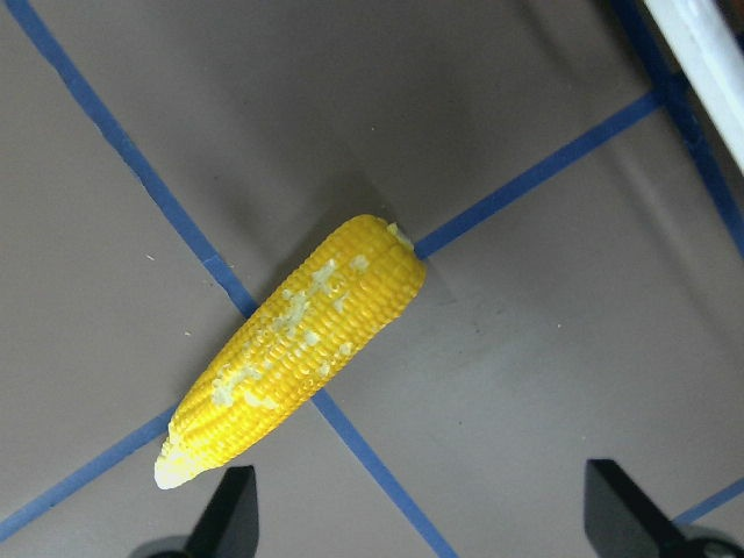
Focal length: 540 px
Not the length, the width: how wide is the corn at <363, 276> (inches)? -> 1.8in
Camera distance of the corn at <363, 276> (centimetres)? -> 23.7cm
